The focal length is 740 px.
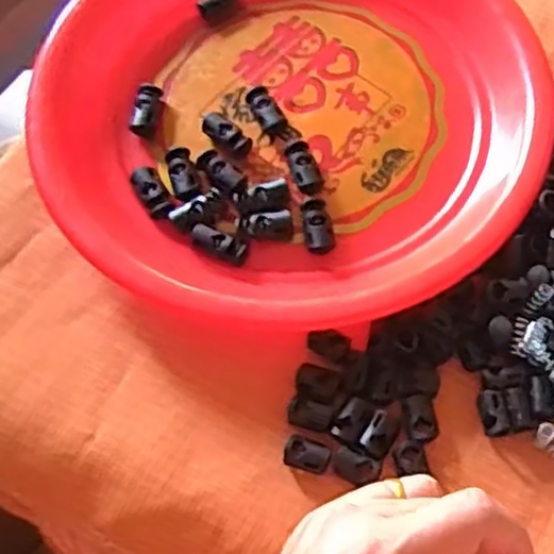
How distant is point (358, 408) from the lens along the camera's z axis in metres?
0.33

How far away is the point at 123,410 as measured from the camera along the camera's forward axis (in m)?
0.35

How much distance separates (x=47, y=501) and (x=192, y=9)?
0.27 metres

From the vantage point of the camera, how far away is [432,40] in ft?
1.38

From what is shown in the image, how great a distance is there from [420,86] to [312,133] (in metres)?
0.07

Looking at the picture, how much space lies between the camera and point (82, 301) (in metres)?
0.37

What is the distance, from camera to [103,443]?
34.0 centimetres

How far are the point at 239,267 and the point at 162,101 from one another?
10.9cm

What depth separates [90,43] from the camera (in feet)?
1.36

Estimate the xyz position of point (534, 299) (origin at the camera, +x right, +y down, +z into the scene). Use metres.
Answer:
(0.119, 0.010, 0.330)

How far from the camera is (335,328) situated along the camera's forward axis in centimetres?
33.5

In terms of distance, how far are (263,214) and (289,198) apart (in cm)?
1.7

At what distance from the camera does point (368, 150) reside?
1.282ft

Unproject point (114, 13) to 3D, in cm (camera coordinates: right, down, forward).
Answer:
(-8.4, -14.0, 41.9)

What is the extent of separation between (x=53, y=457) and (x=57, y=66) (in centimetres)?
19.7

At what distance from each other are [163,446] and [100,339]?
2.34 inches

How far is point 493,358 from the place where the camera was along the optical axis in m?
0.34

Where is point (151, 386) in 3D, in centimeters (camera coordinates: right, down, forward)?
(-5.5, 5.0, 35.1)
